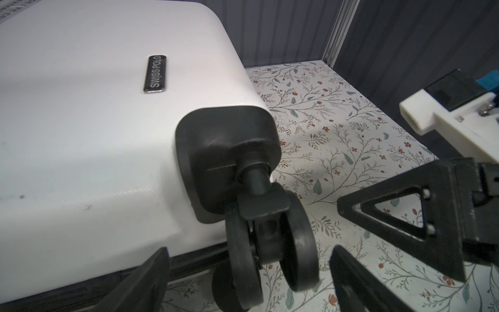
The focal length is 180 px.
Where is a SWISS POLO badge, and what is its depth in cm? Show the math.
Location: (155, 74)
Opposite edges: (146, 73), (165, 74)
Size in pixels = sqrt((165 - 146)^2 + (74 - 73)^2) = 19 px
Real size ≈ 1.5 cm
Depth = focal length * real size / size in pixels = 180 * 1.5 / 19 = 14.2 cm
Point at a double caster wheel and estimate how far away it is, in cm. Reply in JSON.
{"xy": [269, 237], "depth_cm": 10.3}
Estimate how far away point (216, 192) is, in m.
0.125
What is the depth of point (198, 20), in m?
0.224
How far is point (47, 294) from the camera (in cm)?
11.0
